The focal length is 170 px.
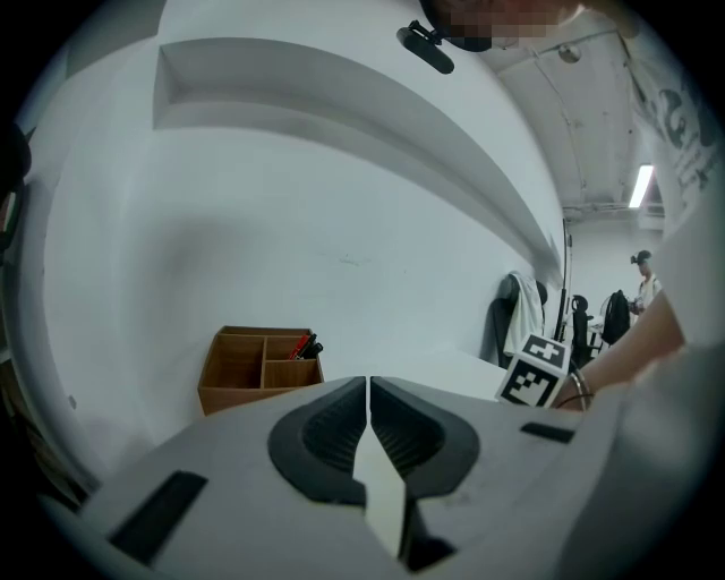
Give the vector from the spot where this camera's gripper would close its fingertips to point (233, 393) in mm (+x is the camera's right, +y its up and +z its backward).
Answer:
(-193, -96, -76)

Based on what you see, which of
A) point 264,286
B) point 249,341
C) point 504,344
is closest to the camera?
point 249,341

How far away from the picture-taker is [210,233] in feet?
0.913

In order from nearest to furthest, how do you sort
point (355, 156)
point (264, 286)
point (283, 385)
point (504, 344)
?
point (283, 385)
point (264, 286)
point (355, 156)
point (504, 344)

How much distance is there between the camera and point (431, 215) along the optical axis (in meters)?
0.538

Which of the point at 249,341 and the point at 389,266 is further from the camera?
the point at 389,266

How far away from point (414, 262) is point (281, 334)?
1.385ft

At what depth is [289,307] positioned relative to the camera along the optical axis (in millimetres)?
369

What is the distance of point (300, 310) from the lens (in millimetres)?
381

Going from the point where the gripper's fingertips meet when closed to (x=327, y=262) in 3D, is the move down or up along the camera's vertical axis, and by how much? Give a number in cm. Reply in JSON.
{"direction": "up", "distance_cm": 11.8}

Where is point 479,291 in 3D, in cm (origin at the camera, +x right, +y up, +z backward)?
(54.8, -1.2, -72.3)

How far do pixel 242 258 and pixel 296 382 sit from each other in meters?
0.273

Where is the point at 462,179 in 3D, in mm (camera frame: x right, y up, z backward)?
(426, 477, -607)

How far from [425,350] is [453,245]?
0.413 metres

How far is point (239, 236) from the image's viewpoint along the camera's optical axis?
1.011 ft

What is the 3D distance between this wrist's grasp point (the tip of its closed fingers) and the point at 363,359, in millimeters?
389

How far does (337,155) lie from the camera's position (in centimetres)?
38.2

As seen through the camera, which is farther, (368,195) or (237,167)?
(368,195)

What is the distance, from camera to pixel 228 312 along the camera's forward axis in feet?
1.012

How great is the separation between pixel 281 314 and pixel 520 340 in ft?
3.471

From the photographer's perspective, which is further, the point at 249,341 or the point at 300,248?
the point at 300,248

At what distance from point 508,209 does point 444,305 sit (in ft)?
2.333

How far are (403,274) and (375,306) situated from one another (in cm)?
13.2

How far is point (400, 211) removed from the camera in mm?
481

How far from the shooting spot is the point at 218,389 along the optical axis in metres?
0.178

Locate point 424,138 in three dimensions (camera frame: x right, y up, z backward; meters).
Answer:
(0.198, 0.499, -0.440)

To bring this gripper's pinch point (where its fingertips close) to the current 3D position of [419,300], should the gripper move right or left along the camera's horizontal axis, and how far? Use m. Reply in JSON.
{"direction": "right", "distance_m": 0.174}
